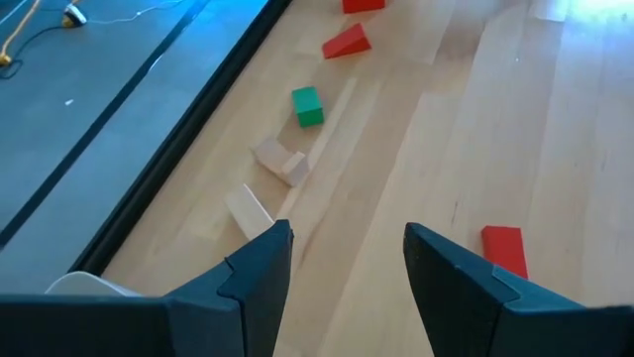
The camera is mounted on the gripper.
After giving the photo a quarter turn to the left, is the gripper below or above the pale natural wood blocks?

Above

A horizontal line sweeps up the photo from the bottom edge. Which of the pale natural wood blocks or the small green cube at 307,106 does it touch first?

The pale natural wood blocks

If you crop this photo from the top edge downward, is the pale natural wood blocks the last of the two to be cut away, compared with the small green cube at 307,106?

Yes

